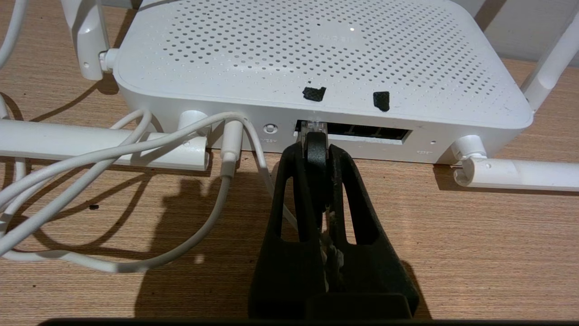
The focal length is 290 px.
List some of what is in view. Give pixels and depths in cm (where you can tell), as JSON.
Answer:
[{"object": "ethernet cable", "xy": [315, 147]}, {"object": "clear clip connector", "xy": [312, 128]}, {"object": "router", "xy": [317, 59], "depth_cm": 14.3}]

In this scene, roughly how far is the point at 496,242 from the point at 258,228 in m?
0.122

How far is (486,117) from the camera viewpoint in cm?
14.1

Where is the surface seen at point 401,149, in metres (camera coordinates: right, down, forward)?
(0.059, -0.010, 0.155)

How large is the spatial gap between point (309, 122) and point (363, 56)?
4.9cm

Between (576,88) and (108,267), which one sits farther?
(576,88)

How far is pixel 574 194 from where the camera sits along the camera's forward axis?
17.1 cm

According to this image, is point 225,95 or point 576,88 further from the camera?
point 576,88

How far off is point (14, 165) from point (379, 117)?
6.45 inches

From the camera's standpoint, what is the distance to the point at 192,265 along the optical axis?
118 mm

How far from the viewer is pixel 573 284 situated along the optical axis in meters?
0.141

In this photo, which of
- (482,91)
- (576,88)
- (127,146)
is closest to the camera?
(127,146)

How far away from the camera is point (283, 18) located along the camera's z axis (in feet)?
0.512

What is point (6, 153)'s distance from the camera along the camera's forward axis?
11.0 cm

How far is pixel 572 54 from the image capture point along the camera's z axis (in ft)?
0.510

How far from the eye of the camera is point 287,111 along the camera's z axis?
0.128 metres

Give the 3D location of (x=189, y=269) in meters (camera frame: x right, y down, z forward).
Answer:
(-0.040, 0.041, 0.117)

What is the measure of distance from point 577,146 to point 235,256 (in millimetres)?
232
